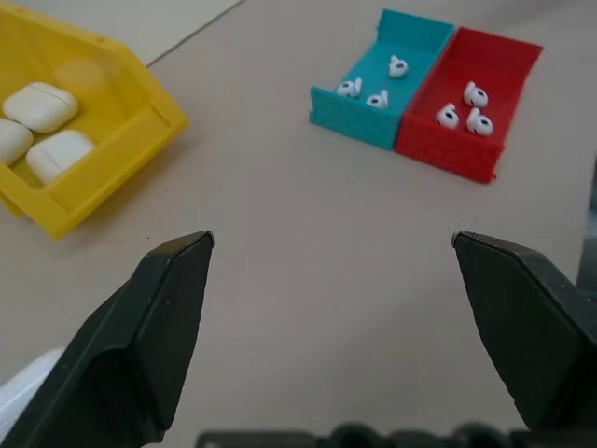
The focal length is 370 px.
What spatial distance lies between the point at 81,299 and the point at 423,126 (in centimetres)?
24.2

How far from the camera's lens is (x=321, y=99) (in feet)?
0.901

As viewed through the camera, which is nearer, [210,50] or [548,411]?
[548,411]

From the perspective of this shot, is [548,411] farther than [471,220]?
No

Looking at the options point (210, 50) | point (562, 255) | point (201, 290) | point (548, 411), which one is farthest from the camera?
point (210, 50)

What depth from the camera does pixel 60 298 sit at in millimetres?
214

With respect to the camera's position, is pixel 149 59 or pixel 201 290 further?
pixel 149 59

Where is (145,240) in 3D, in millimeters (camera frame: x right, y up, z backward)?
(-97, -9, -235)

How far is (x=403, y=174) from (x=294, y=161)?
3.11 inches

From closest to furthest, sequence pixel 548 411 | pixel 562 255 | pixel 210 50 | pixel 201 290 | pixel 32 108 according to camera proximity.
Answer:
pixel 548 411, pixel 201 290, pixel 562 255, pixel 32 108, pixel 210 50

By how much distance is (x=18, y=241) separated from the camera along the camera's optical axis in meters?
0.238

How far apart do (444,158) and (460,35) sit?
5.85 inches

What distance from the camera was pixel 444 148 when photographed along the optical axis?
0.830 feet

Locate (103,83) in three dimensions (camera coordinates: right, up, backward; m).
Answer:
(-0.140, 0.104, -0.263)

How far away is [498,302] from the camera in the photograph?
0.258 ft

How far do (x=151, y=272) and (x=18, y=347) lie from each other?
18.5 centimetres

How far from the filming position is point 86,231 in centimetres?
24.1

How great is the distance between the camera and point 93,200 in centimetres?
21.5

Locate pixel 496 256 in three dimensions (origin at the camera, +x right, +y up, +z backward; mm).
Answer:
(45, -7, -81)

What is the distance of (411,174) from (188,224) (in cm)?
15.8

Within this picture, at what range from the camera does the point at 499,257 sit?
0.080m

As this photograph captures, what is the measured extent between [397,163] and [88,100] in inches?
9.72

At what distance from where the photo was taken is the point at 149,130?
241mm
